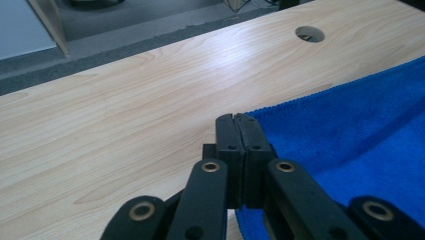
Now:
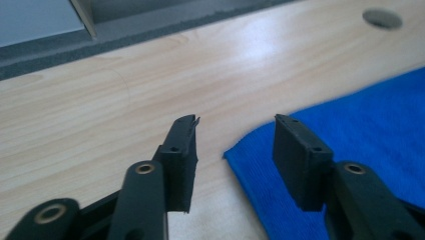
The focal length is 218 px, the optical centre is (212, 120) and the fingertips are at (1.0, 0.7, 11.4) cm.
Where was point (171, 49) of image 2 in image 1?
[140, 65]
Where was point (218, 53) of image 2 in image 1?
[178, 67]
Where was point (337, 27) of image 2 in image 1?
[275, 41]
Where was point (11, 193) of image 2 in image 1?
[10, 188]
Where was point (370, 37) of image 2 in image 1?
[300, 48]
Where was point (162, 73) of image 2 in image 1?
[133, 85]
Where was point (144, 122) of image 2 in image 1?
[120, 125]
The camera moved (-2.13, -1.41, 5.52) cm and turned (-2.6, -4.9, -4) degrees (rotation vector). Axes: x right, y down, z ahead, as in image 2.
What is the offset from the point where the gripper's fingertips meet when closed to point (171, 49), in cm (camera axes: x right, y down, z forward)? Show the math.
Same point in image 1: (140, 65)
Lens distortion: small
Without the rotation = (140, 65) rotated by (2.6, 4.9, 4) degrees = (164, 52)
Disparity in x = 164 - 171 = -7 px, too small to triangulate
Depth by eye ≈ 25.8 cm
Right of the camera = (x - centre x) * depth / focal length = (171 - 212) * 25.8 / 218 = -4.9 cm
Down from the camera = (y - centre y) * depth / focal length = (49 - 120) * 25.8 / 218 = -8.4 cm
Offset = (right, down, depth) - fingertips = (-4.9, -8.4, 25.8) - (1.0, 0.7, 11.4) = (-5.9, -9.1, 14.4) cm
Between the fingers? no
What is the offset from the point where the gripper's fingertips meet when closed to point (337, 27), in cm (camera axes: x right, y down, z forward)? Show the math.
Same point in image 1: (275, 41)
Lens distortion: small
Without the rotation = (275, 41) rotated by (2.6, 4.9, 4) degrees = (303, 33)
Disparity in x = 303 - 337 = -34 px
Pixels from centre = 303 - 212 = 91 px
Depth = (focal length * move right - pixels from centre * move ahead) / disparity = (218 * (-2.13) - 91 * 5.52) / (-34) = (-464.34 - 502.32) / (-34) = -966.66 / (-34) = 28.4 cm
Right of the camera = (x - centre x) * depth / focal length = (337 - 212) * 28.4 / 218 = 16.3 cm
Down from the camera = (y - centre y) * depth / focal length = (27 - 120) * 28.4 / 218 = -12.1 cm
Offset = (right, down, depth) - fingertips = (16.3, -12.1, 28.4) - (1.0, 0.7, 11.4) = (15.3, -12.8, 17.0) cm
Between the fingers? no
